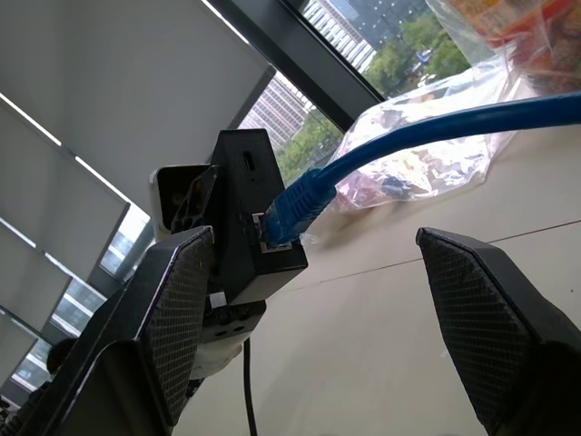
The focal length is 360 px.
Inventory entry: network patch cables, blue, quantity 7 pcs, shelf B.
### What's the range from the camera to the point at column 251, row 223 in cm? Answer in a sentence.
That's 12.4cm.

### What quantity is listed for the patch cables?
7 pcs

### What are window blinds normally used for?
They block or reduce the light coming in through a window.

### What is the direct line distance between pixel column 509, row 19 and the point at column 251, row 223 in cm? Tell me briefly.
Straight line: 31.1cm.

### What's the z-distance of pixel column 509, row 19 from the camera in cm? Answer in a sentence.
The depth is 29.5cm.

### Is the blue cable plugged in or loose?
Plugged in

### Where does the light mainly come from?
Daylight through the windows

